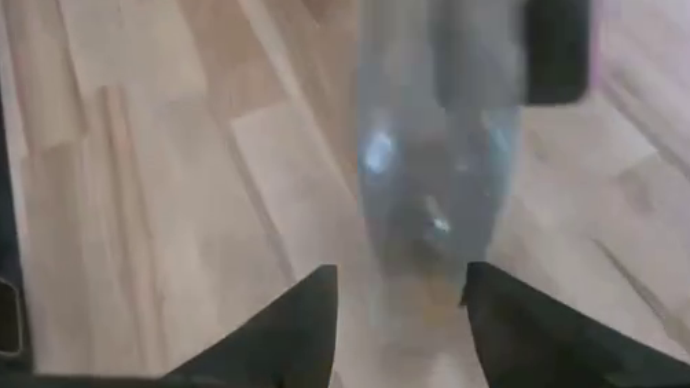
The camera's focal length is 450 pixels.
### depth check: the point at x=151, y=267 beyond the point at x=540, y=77? Write 1 for yes and 0 for no.
1

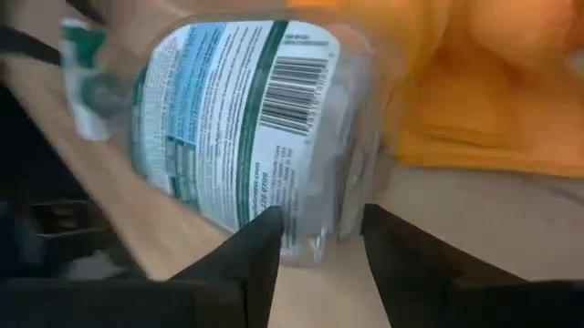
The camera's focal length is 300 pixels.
### depth check: the point at x=399, y=261 beyond the point at x=219, y=128? Write 1 for yes and 0 for no.
0

